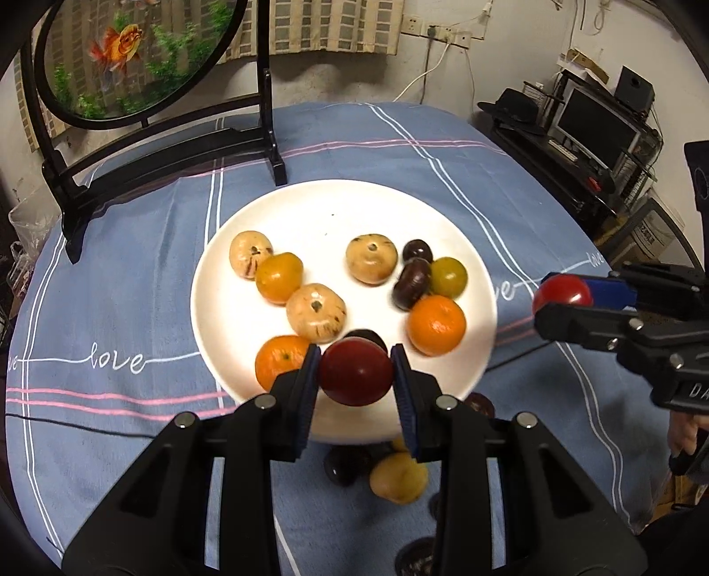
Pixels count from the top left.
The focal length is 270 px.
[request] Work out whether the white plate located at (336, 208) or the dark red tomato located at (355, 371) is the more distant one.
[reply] The white plate is the more distant one.
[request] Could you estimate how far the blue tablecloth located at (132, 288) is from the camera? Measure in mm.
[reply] Around 216 millimetres.
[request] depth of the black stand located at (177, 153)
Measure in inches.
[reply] 11.5 inches or so.
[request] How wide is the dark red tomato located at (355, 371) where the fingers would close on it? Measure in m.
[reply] Around 0.031 metres, I'd say.
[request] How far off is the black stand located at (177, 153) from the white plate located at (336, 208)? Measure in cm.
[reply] Roughly 24.9 centimetres.
